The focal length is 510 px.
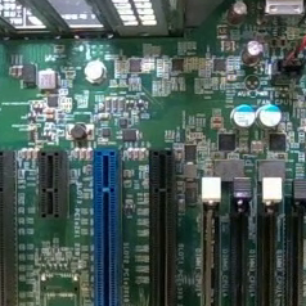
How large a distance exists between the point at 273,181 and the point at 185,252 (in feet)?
0.147

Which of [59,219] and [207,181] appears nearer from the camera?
[207,181]

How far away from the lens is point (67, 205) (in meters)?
0.191

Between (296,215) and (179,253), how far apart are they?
4.7 centimetres

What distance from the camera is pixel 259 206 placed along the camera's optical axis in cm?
18.6

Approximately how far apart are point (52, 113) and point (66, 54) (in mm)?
23

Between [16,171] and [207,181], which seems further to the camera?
[16,171]

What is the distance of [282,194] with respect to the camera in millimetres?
170

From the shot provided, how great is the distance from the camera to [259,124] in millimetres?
185

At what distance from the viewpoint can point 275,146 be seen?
0.188 meters

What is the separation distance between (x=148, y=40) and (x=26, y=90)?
51mm

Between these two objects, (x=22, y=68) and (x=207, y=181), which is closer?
(x=207, y=181)

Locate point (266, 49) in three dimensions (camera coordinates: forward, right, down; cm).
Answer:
(19.0, 4.3, -3.9)

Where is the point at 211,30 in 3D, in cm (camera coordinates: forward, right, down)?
(19.2, 2.2, -4.6)

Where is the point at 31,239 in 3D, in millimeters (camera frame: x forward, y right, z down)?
(196, -47, 34)

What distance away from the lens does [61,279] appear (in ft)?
0.639

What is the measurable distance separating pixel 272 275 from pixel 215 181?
0.043 metres

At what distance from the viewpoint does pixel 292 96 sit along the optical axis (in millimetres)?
189

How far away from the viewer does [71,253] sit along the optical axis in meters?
0.195

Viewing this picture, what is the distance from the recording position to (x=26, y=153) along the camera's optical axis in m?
0.197

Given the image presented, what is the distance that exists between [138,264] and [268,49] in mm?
95
